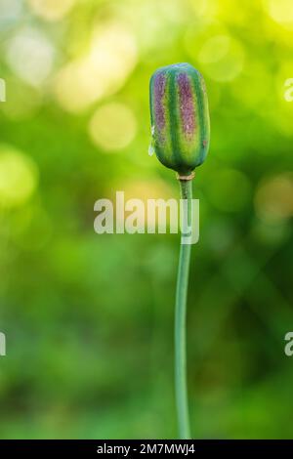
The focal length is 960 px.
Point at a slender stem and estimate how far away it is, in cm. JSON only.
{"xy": [183, 320], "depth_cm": 23.5}
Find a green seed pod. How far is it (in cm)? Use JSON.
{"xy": [179, 117], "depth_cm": 24.9}
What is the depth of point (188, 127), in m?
0.251
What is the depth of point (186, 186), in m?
0.246
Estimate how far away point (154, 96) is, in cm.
24.8
